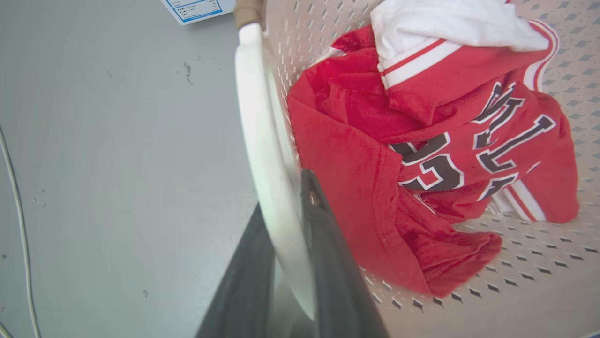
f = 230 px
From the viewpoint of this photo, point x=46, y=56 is 43 centimetres away.
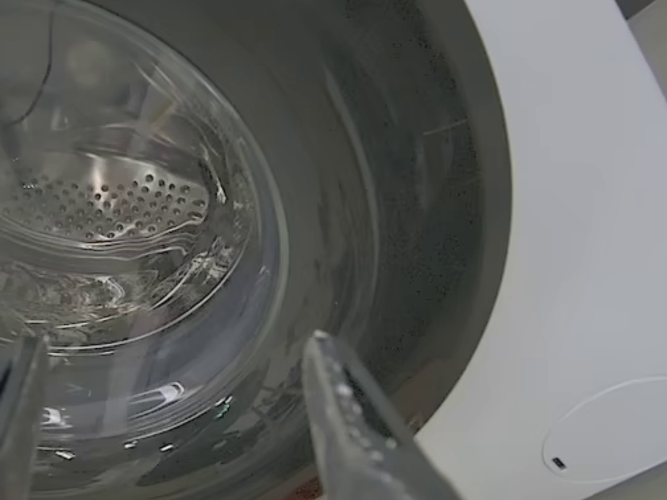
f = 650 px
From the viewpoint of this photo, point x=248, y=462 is 41 centimetres away.
